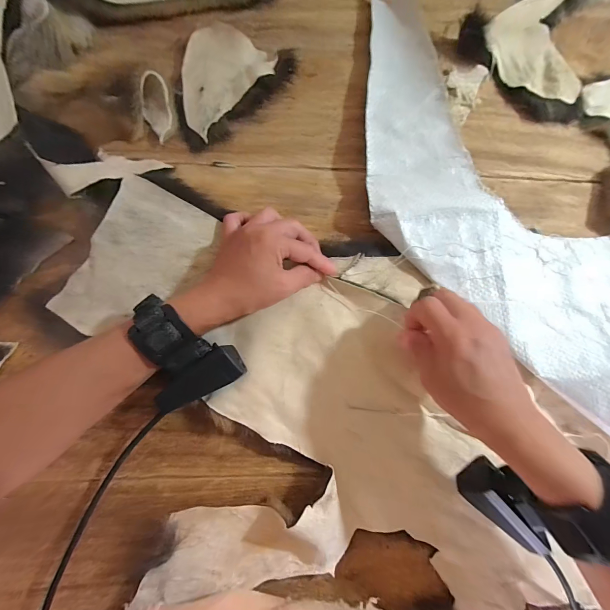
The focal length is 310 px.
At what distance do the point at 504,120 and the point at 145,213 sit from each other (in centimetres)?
39.9

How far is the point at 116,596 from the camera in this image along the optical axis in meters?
0.248

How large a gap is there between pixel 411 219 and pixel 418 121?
11.6 cm

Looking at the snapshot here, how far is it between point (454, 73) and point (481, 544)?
46.7 cm

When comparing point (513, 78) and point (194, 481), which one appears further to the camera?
point (513, 78)

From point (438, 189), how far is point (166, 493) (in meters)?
0.379

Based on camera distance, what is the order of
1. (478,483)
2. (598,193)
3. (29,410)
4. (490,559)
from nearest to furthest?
(29,410) < (478,483) < (490,559) < (598,193)

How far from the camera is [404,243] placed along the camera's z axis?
296 millimetres

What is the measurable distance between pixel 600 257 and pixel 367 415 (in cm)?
28.0

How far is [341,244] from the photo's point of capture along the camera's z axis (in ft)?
1.020

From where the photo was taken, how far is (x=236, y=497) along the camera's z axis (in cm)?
26.9

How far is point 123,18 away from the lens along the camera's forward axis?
0.339 metres

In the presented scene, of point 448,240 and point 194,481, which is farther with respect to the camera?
point 448,240

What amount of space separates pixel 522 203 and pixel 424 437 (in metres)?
0.268

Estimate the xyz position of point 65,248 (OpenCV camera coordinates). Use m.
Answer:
(-0.225, -0.053, 0.289)

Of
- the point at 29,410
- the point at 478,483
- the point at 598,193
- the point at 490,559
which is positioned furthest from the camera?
the point at 598,193

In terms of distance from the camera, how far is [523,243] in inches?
12.04

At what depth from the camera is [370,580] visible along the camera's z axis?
0.870ft

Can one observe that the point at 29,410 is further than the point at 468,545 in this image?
No

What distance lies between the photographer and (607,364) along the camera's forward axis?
27.5 centimetres

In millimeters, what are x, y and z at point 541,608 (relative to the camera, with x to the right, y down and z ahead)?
(207, 265, 268)

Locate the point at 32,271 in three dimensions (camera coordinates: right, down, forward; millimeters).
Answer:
(-250, -31, 282)

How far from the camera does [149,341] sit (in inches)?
8.64
